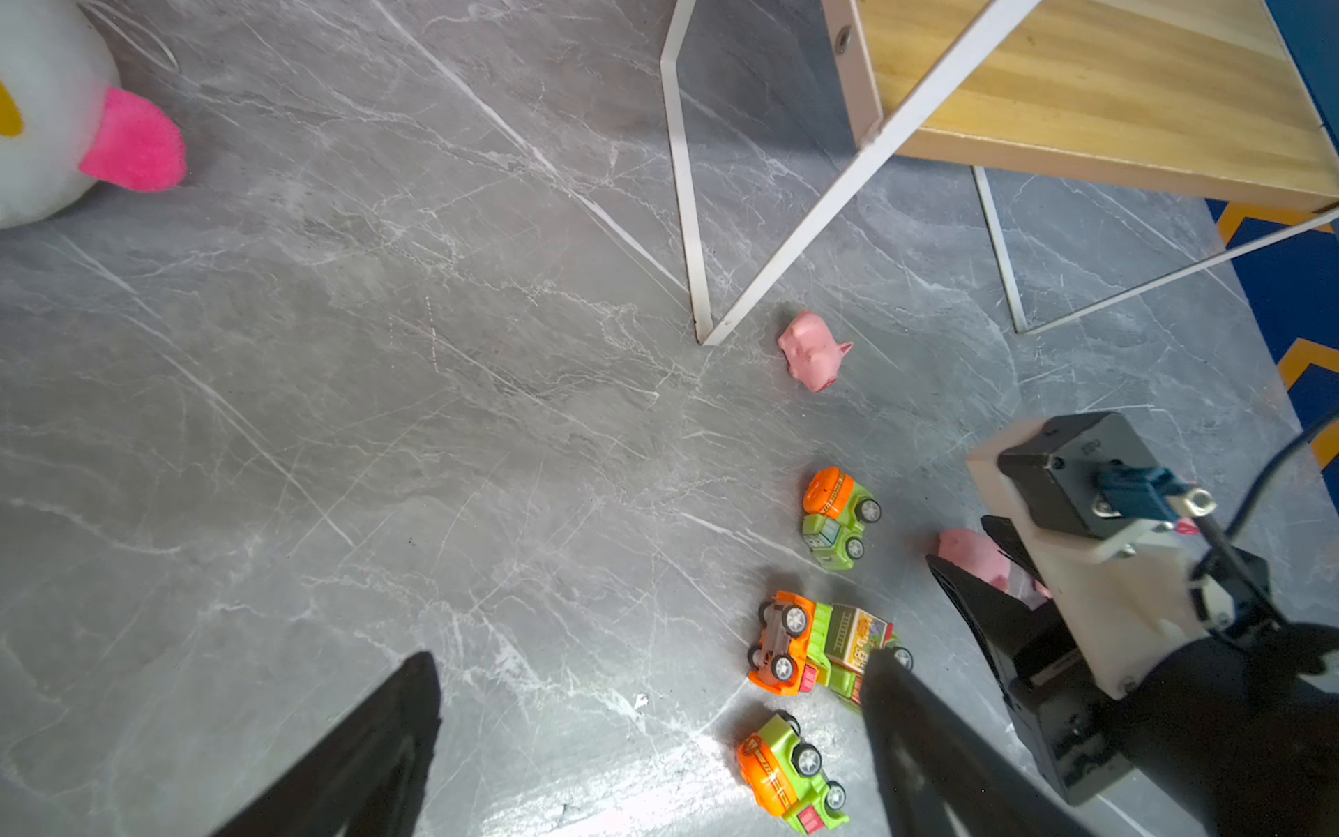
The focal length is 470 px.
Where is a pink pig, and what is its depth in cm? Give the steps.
Position in the image: (806, 341)
Opposite edges: (785, 330), (837, 372)
Size in the image = sqrt((837 - 785)**2 + (372 - 330)**2) = 67 px
Physical size ~ 4.0 cm
Depth = focal length * physical size / size in the image = 470 * 4.0 / 67 = 28.1 cm
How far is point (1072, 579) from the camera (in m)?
0.177
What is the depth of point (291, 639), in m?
0.205
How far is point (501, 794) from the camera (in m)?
0.214
